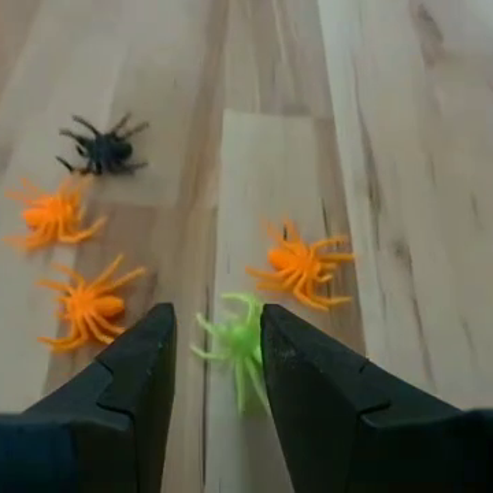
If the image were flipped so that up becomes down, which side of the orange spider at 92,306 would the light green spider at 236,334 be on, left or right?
right
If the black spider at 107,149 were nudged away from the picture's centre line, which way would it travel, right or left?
left
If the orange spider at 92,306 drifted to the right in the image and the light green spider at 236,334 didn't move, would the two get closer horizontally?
yes
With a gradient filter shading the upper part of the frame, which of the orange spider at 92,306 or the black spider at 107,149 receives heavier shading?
the black spider
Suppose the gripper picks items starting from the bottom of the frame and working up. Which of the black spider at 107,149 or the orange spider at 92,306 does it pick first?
the orange spider
